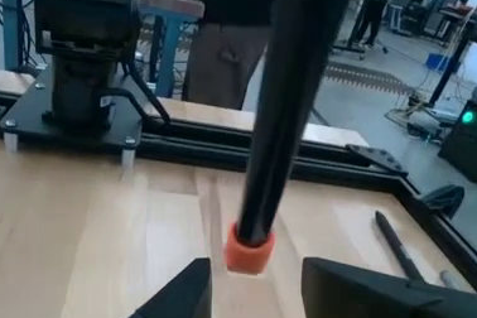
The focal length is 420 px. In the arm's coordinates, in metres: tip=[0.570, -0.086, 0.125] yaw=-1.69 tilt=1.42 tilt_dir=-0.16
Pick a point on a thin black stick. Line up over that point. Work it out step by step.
Thin black stick: pixel (279, 107)
Going straight down, the gripper lands: below the picture
Offset right in the picture ~ -0.015 m
Offset up in the picture ~ -0.025 m (as if seen from straight overhead; perspective puts the point's pixel above the landing spot)
Picture right, in the arm's axes = (cos(yaw), sin(yaw)) = (cos(-1.69), sin(-1.69)) = (-0.119, -0.993)
Picture up, in the arm's axes = (-sin(yaw), cos(yaw)) = (0.993, -0.119)
Move = offset right * picture right + offset up * picture up = -0.015 * (-0.119, -0.993) + (-0.025) * (0.993, -0.119) = (-0.023, 0.018) m
Target = tip + move = (0.570, -0.086) + (-0.023, 0.018) = (0.547, -0.068) m
Distance to move = sqrt((-0.023)**2 + 0.018**2) = 0.029 m
Lined up already (within 0.02 m)? 0.029 >= 0.02, so no
